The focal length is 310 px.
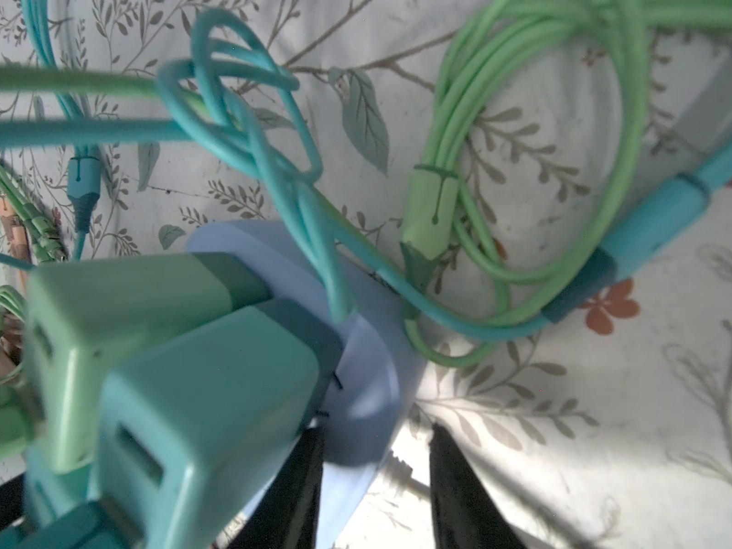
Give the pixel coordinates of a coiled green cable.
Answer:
(432, 200)

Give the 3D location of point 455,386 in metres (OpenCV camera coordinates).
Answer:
(0.031, 0.036, 0.107)

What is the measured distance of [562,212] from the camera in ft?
0.273

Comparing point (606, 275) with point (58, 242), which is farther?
point (58, 242)

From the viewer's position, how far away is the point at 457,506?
6.5 cm

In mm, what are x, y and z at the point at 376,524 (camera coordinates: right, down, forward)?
(5, 100, 134)

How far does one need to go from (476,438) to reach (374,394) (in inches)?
1.88

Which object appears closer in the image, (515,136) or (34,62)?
(515,136)

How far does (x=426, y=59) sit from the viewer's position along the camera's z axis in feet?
0.306

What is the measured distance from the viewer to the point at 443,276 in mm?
102

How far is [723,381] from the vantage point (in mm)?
73

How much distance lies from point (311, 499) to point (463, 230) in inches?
3.14

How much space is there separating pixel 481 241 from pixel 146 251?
0.182 m

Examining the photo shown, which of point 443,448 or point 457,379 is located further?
point 457,379

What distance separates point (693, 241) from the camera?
0.072 metres

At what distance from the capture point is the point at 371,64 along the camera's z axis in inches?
3.99

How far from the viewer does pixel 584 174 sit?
0.260ft

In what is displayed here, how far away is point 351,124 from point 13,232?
0.307 m
